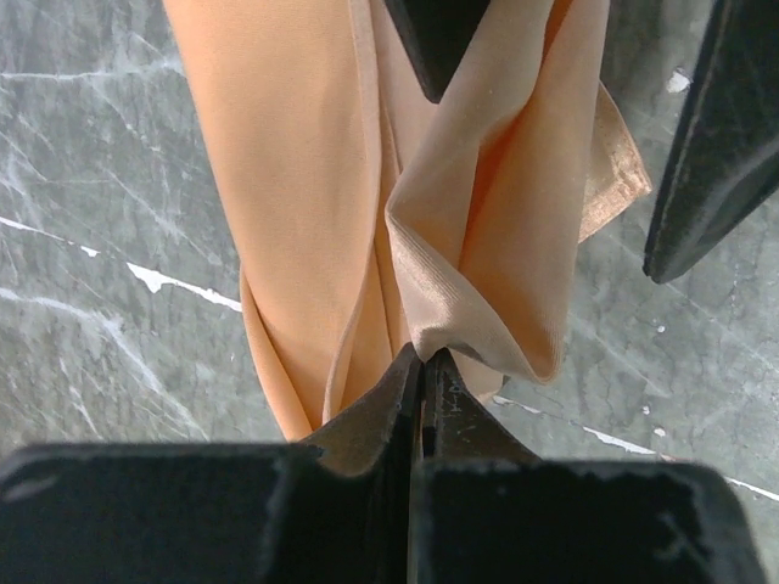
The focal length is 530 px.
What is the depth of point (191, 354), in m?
0.24
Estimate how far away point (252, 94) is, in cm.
18.4
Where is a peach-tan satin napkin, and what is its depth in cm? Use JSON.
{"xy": [414, 207], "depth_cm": 11.8}
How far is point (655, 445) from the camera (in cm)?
18.0
